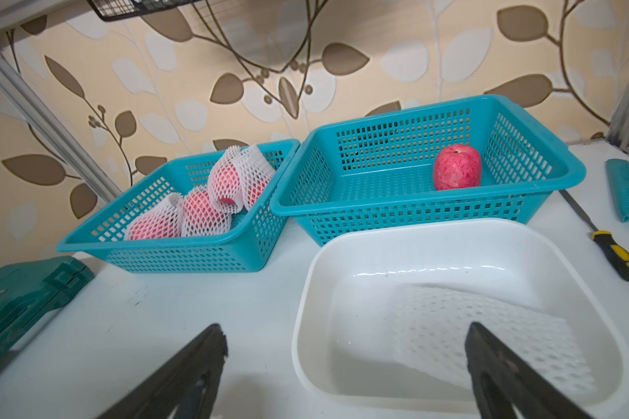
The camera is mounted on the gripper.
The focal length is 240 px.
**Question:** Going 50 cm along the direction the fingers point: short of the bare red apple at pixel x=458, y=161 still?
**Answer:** No.

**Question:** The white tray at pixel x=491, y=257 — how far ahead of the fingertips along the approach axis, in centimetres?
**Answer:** 16.2 cm.

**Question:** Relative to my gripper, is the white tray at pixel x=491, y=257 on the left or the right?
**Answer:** Right.

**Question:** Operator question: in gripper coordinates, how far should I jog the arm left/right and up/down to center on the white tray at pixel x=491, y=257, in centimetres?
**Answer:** Right by 17.4 cm / down by 9.2 cm.

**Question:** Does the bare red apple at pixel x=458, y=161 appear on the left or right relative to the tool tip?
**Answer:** Right.

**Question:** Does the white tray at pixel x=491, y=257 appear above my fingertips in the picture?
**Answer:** Yes.

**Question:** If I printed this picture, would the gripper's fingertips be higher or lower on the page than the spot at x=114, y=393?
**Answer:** Higher.

